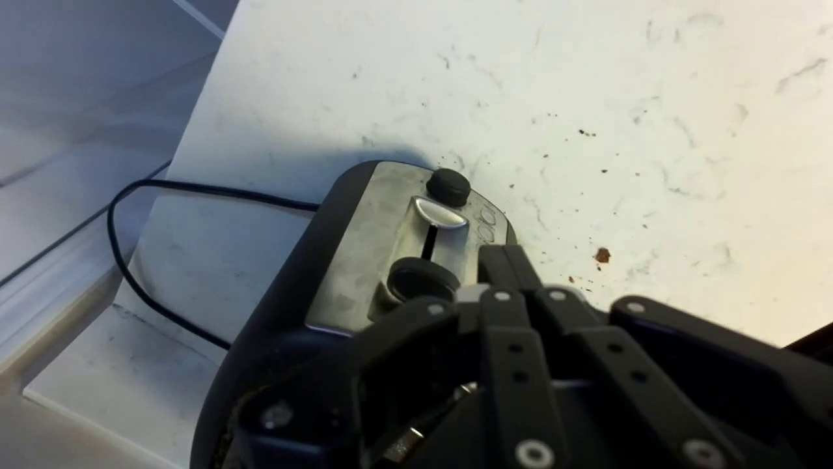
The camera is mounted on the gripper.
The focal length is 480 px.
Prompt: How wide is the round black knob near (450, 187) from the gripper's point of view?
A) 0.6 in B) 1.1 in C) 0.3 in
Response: B

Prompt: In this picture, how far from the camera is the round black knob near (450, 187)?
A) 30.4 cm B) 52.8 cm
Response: A

